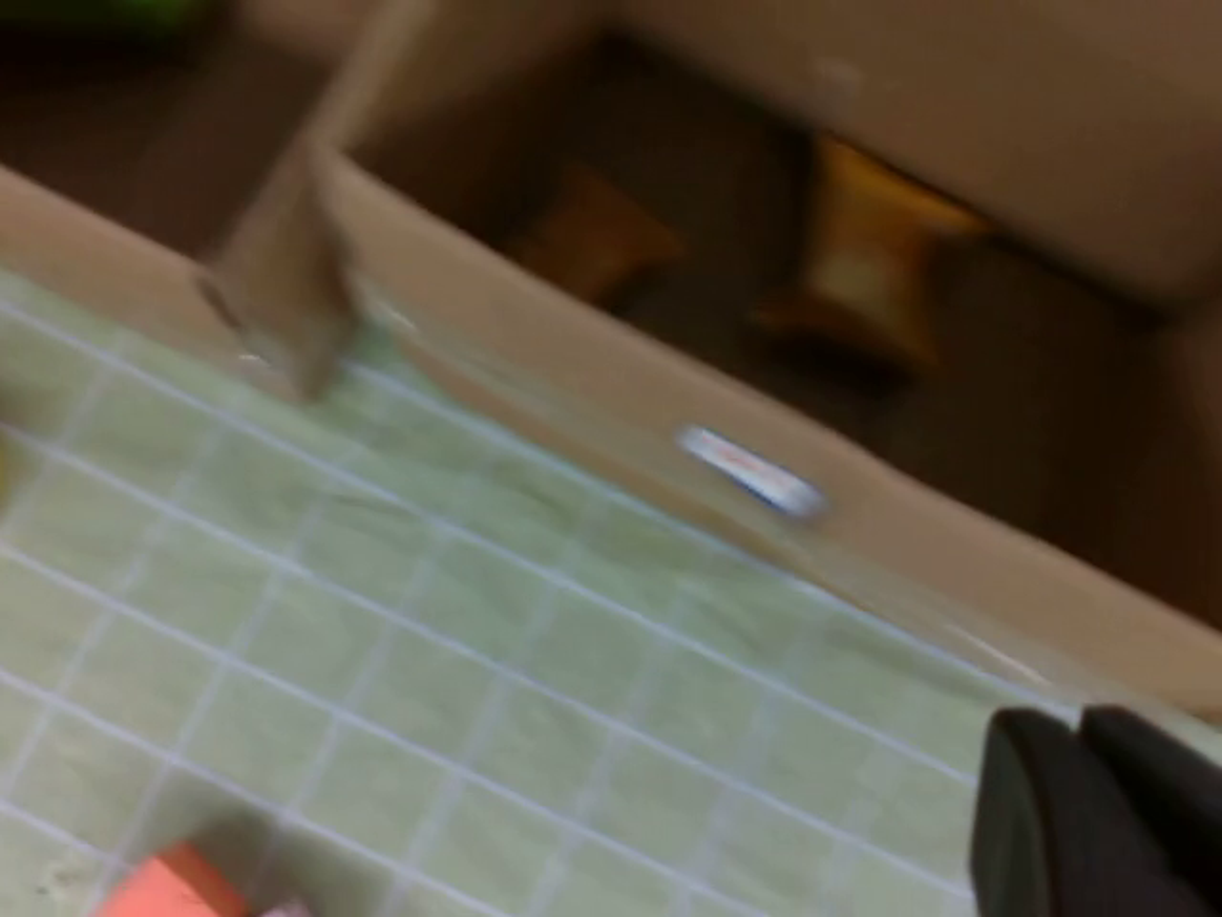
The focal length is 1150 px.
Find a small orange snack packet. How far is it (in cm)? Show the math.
Position in the image: (875, 230)
Endpoints: (842, 345), (902, 177)
Size in pixels = sqrt((902 - 842)^2 + (345 - 177)^2) = 178 px
Real size: about 7.2 cm
Distance from the camera = focal length * real size / size in pixels = 1150 * 7.2 / 178 = 46.5 cm
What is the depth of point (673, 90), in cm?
48.0
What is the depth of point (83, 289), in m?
0.400
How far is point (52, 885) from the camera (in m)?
0.420
